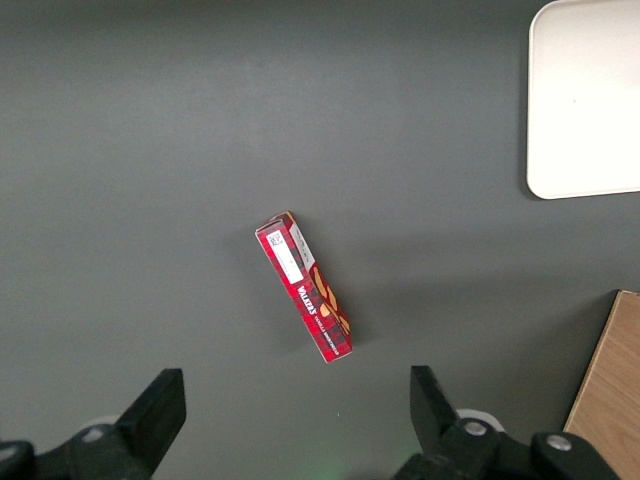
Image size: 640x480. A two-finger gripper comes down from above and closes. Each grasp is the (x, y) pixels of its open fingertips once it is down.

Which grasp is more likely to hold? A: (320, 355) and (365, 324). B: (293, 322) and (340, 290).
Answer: B

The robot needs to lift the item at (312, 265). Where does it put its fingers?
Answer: [[288, 308], [334, 284]]

